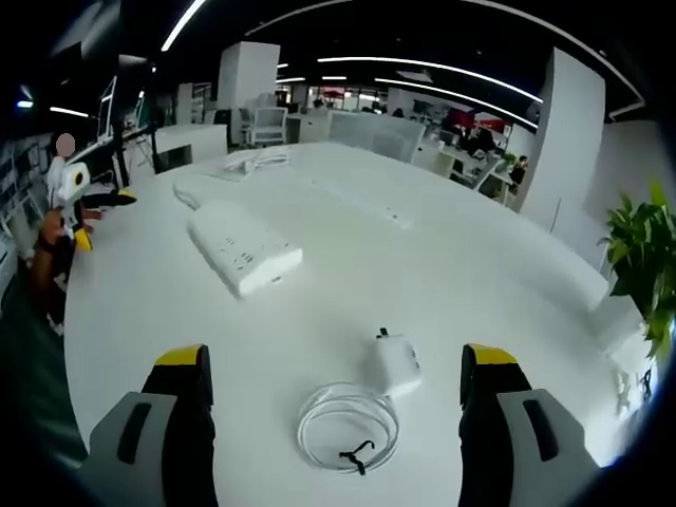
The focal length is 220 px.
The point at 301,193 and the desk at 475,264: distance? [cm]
38.1 cm.
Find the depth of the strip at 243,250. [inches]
9.8 in.
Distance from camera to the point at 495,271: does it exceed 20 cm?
Yes.
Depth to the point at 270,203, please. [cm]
42.2 cm.
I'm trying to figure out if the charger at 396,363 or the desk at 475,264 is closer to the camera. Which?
The charger.
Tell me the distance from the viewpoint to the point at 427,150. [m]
1.927 m.
